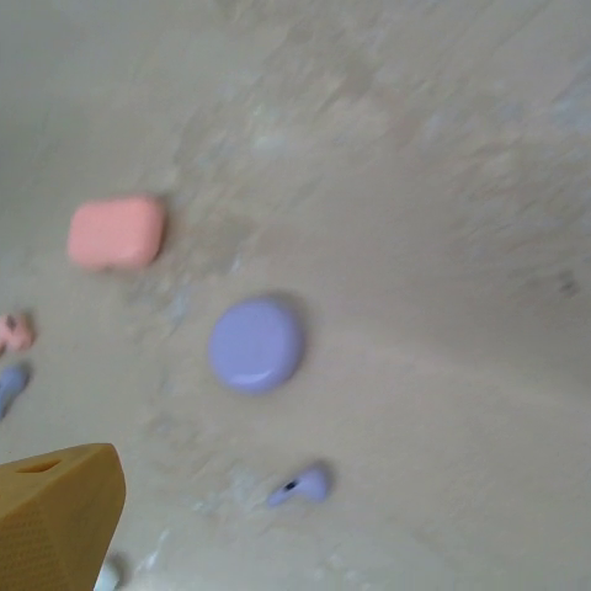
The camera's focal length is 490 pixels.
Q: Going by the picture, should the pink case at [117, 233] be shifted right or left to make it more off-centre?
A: left
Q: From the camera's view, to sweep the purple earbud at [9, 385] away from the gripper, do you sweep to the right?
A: no
